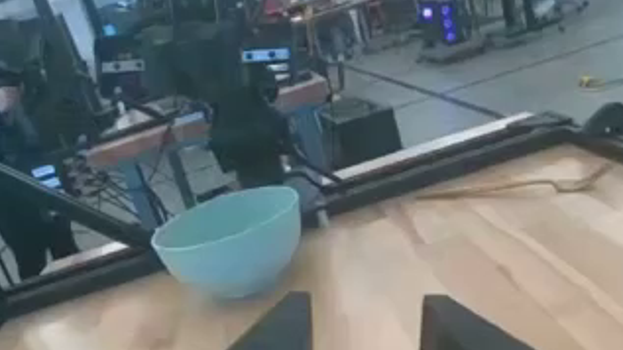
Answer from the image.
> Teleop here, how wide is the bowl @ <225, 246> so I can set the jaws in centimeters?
Measured across, the bowl @ <225, 246> comes to 12.9 cm.
